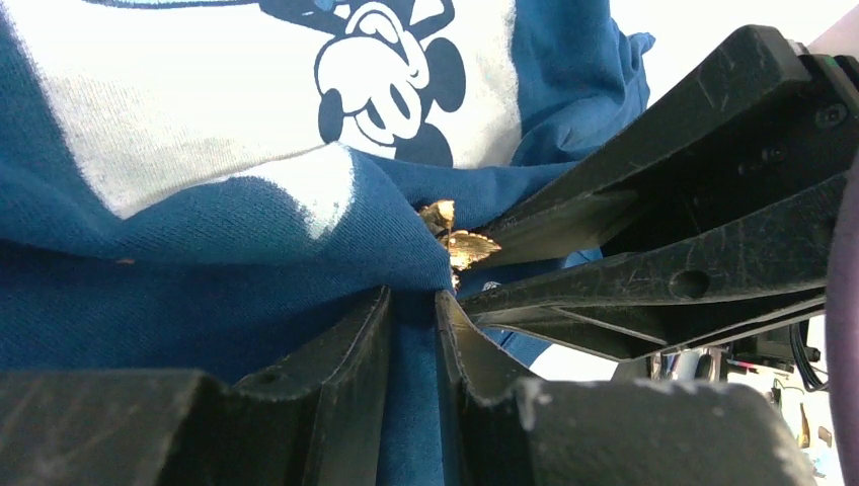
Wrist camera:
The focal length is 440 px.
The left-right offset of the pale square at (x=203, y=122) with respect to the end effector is 5 centimetres left.
